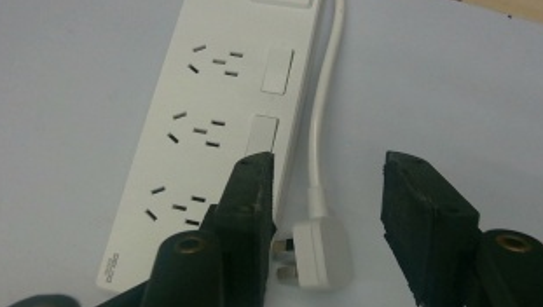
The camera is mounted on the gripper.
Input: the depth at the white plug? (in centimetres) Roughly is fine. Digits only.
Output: 18
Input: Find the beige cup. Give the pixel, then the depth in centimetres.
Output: no beige cup in this image
